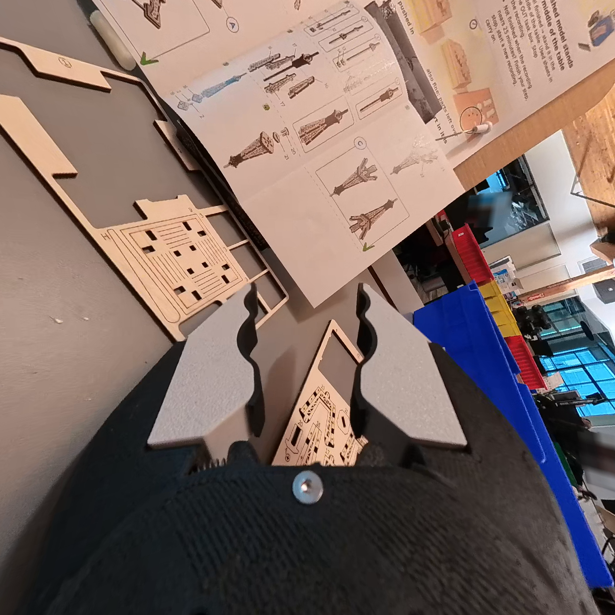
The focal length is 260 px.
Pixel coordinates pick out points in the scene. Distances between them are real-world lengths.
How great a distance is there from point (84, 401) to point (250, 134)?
0.166 m

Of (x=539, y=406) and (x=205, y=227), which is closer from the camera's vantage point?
(x=205, y=227)

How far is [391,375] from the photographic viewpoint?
7.8 centimetres

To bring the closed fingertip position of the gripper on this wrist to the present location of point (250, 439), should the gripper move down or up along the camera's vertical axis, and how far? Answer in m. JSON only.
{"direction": "down", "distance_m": 0.081}

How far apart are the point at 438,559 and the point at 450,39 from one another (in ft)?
1.121

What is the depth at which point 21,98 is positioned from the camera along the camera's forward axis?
10.8cm

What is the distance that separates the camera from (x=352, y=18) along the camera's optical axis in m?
0.188

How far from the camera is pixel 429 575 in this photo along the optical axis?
4.0 cm

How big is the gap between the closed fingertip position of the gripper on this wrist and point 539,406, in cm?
374.9

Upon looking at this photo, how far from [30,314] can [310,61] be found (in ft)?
0.710

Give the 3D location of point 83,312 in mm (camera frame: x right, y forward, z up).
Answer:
(-84, 97, -2)

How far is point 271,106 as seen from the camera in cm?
16.8

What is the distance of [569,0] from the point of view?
8.61 inches

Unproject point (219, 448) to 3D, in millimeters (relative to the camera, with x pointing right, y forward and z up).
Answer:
(-22, 66, -36)

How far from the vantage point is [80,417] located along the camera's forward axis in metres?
0.086

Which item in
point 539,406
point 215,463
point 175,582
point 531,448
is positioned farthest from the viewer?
point 539,406

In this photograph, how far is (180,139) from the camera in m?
0.164

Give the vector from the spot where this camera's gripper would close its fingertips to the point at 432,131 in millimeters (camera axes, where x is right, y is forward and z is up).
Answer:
(115, 84, 147)

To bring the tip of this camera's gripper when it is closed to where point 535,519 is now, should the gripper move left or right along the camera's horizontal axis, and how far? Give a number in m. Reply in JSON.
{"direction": "right", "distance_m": 0.043}

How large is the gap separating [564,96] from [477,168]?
94 mm

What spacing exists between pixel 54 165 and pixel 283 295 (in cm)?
13.1

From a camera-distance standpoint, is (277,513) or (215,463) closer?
(277,513)

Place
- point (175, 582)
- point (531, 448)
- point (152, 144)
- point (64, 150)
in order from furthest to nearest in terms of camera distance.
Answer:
point (531, 448) → point (152, 144) → point (64, 150) → point (175, 582)

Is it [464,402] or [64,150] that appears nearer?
[464,402]

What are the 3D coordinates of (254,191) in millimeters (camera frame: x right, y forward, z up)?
(-35, 171, 77)

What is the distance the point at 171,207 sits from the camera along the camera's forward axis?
0.467 feet

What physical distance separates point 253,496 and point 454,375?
2.51 inches
